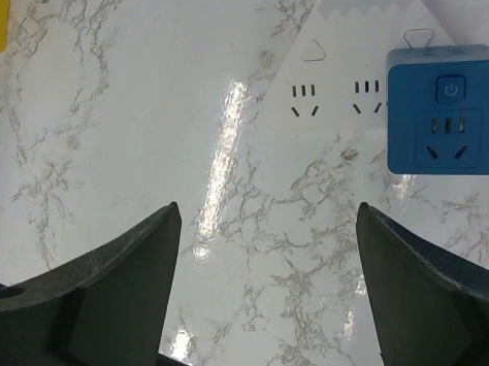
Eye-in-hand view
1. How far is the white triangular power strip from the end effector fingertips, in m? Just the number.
0.147
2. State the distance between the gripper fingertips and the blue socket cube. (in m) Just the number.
0.111
